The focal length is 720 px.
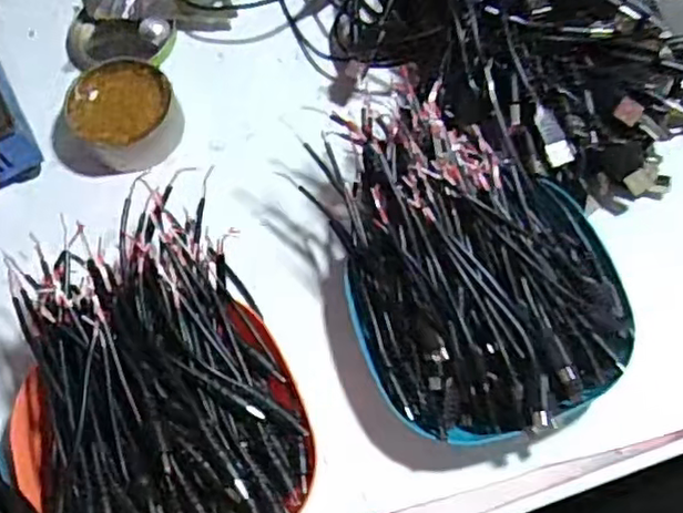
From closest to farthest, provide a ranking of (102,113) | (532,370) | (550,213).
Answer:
(532,370) < (550,213) < (102,113)

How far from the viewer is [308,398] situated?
392mm

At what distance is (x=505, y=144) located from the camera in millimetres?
384

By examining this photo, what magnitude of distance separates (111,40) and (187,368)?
0.838ft

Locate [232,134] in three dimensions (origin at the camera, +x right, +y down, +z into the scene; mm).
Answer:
(-67, -76, 461)

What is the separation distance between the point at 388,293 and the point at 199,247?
0.10m

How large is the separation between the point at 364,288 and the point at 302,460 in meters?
0.09

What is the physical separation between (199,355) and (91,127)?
0.17 metres

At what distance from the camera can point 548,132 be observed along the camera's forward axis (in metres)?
0.39

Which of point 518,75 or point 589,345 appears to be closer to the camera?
point 589,345

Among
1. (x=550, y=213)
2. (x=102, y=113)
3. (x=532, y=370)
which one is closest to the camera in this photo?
(x=532, y=370)

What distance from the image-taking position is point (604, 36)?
40.2 centimetres

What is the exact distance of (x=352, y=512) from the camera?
363mm

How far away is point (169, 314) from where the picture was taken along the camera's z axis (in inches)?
14.23

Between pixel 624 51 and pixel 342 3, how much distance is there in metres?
0.19

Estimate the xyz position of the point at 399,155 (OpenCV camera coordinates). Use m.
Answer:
(0.031, -0.053, 0.382)

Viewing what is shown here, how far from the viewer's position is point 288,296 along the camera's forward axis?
0.41 meters

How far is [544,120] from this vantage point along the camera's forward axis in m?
0.39

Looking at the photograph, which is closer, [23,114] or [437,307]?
[437,307]

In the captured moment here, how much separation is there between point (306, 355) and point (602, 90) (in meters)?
0.22

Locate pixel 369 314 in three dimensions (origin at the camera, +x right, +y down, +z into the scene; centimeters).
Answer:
(1.5, 3.0, 37.5)

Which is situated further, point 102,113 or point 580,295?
point 102,113

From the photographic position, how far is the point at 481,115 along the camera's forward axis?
0.40 metres
